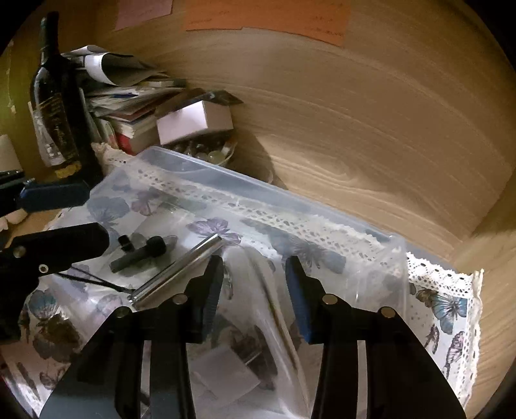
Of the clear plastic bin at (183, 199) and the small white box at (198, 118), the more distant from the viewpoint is the clear plastic bin.
